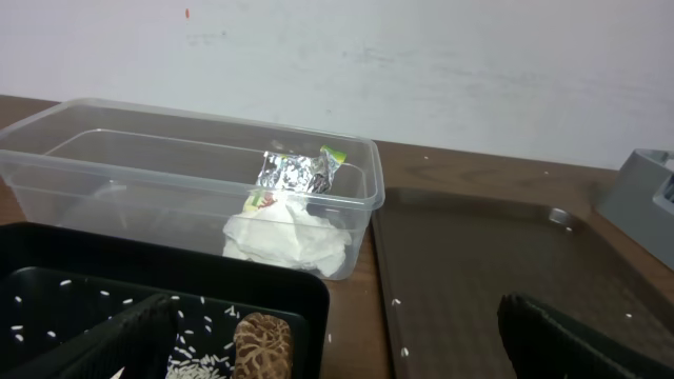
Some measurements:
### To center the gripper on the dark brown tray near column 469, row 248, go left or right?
right

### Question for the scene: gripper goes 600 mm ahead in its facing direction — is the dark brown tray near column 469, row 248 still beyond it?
no

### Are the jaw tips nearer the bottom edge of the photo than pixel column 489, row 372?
no

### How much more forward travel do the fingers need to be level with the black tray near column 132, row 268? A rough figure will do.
approx. 15 cm

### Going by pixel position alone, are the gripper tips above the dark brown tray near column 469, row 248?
no

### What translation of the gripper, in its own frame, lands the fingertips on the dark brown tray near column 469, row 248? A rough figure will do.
15 cm right; 16 cm down; 25 cm forward

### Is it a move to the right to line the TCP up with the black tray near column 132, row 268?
no

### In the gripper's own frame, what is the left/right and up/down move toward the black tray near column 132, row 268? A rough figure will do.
17 cm left; 11 cm down

